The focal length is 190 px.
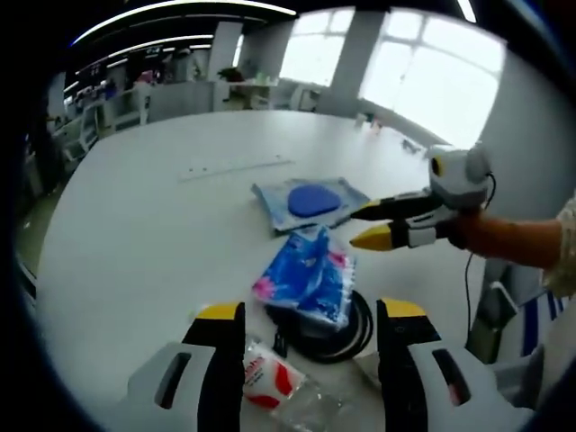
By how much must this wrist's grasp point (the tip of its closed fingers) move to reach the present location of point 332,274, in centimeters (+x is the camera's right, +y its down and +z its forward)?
(3.7, 1.5, 11.0)

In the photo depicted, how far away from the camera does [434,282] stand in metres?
0.292

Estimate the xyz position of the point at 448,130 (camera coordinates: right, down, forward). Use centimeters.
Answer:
(161.2, -102.4, 151.9)

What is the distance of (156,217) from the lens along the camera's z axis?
0.252 meters

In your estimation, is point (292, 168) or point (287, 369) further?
point (292, 168)

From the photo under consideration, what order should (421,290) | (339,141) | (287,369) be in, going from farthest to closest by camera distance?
1. (339,141)
2. (421,290)
3. (287,369)

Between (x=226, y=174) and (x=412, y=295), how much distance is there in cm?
43.0

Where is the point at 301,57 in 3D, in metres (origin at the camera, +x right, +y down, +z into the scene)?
(-0.085, -3.263, 2.743)

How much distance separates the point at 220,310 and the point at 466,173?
24.7 centimetres

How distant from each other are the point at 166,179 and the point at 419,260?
21.69 inches

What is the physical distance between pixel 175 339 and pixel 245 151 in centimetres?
46.2

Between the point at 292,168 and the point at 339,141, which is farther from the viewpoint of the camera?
the point at 339,141

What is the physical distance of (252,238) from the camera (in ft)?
0.911

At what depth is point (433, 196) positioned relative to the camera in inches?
8.49

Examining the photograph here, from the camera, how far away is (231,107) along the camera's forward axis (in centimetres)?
367.2

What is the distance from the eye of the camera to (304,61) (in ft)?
8.971

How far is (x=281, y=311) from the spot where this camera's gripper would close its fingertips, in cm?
8.7

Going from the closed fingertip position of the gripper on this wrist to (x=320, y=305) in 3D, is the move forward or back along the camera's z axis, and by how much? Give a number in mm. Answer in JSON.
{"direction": "forward", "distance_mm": 62}

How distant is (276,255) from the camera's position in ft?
0.835

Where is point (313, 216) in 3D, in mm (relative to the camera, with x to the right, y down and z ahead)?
(15, -10, 337)

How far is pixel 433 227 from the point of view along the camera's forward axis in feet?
0.565

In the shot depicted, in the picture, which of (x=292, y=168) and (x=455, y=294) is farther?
(x=292, y=168)

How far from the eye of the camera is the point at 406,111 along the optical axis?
6.100 ft

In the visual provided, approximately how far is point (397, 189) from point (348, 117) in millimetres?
2504

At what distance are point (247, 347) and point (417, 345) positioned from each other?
12.7cm

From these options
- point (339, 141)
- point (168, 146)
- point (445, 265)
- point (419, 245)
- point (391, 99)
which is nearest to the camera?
point (419, 245)

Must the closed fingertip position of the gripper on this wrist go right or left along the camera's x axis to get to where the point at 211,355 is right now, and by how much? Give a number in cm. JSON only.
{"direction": "left", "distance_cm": 3.3}
